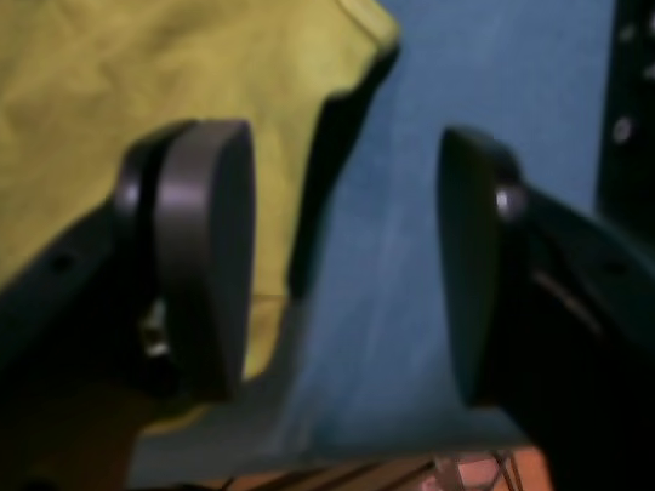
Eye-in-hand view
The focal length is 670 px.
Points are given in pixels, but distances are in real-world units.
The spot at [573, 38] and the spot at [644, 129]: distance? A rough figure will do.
About 0.04 m apart.
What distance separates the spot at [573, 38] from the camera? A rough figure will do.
Estimated at 0.17 m.
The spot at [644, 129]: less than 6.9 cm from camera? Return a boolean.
false
